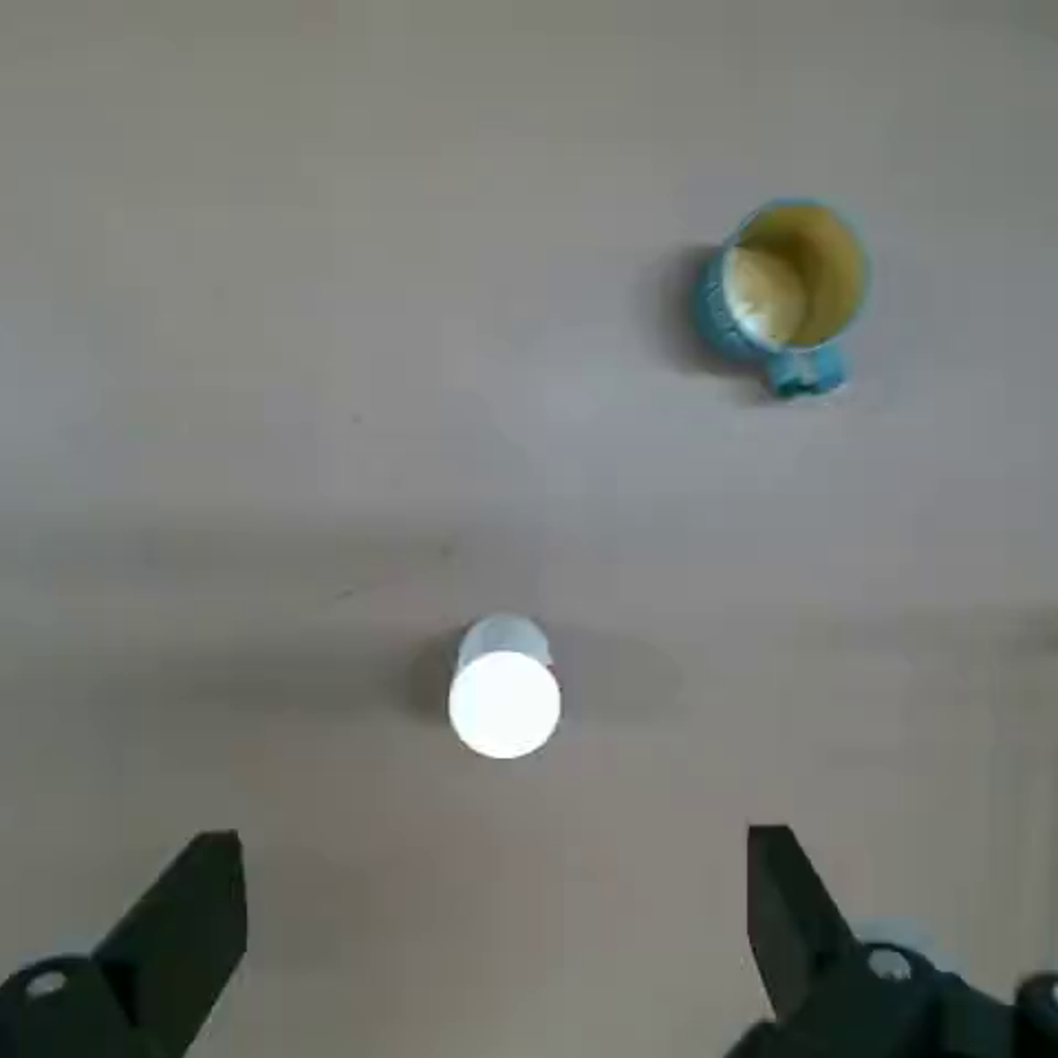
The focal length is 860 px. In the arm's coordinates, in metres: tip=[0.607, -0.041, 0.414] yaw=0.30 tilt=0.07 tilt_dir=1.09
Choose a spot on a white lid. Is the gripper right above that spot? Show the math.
White lid: at (505, 695)
Spot straight below the gripper: (507, 578)
Offset right in the image ≈ -0.001 m
Offset up in the image ≈ -0.044 m
Image right, in the arm's axes = (cos(yaw), sin(yaw)) = (cos(0.30), sin(0.30)) = (0.955, 0.296)
Image up, in the arm's axes = (-sin(yaw), cos(yaw)) = (-0.296, 0.955)
Move = offset right × image right + offset up × image up = -0.001 × (0.955, 0.296) + (-0.044) × (-0.296, 0.955) = (0.012, -0.042) m
New position = tip + move = (0.607, -0.041) + (0.012, -0.042) = (0.619, -0.083) m
Distance to move = √(0.012² + (-0.042)²) = 0.044 m
Lined up (within 0.02 m)? 0.044 ≥ 0.02, so no
